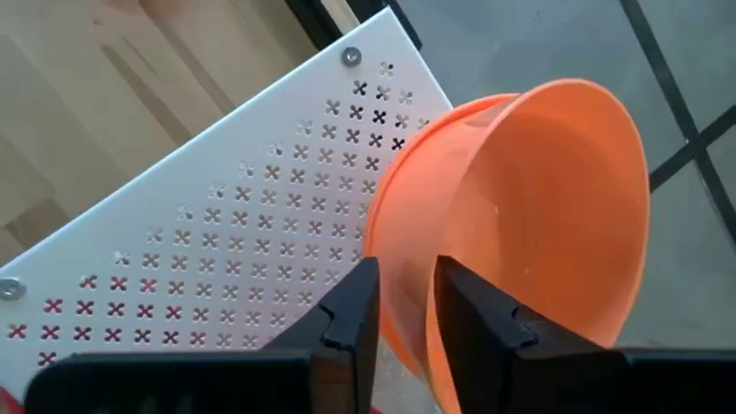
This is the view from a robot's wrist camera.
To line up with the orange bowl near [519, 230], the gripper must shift right.
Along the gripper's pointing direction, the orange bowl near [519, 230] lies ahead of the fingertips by 66 millimetres.
